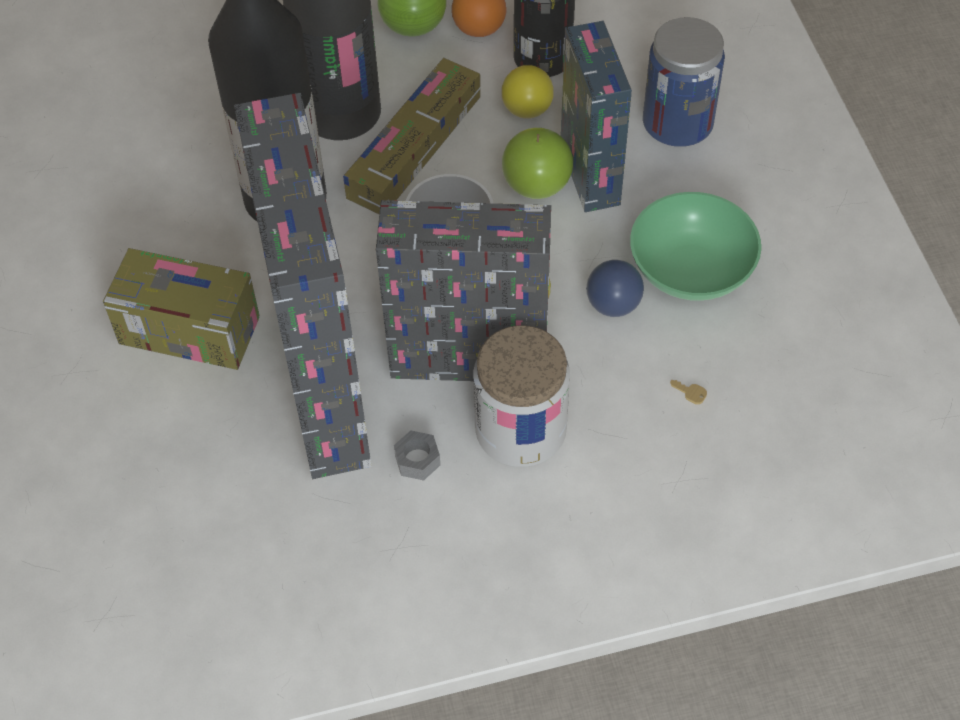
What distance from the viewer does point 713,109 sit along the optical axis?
5.386 ft

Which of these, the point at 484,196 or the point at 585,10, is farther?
the point at 585,10

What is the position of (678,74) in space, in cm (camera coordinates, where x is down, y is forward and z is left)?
(-29.0, 158.3, -20.2)

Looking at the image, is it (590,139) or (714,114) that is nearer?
(590,139)

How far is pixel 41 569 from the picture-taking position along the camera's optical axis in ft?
4.624

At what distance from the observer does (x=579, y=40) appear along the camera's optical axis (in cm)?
152.0

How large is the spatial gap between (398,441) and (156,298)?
0.269m

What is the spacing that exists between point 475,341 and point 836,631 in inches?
44.52

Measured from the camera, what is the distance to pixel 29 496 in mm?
1451

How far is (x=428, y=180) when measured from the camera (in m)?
1.518

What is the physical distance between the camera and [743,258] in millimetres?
1569

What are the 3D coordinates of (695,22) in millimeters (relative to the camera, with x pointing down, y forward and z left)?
(-347, 1602, -221)

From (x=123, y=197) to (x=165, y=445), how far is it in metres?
0.313

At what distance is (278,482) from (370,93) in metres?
0.449

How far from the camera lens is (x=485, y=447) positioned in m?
1.456

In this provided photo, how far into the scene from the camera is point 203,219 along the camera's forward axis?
1.628 m

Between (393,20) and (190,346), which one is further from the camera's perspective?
(393,20)

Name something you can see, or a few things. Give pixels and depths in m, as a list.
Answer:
- bowl [695,245]: 1.595 m
- box [595,114]: 1.501 m
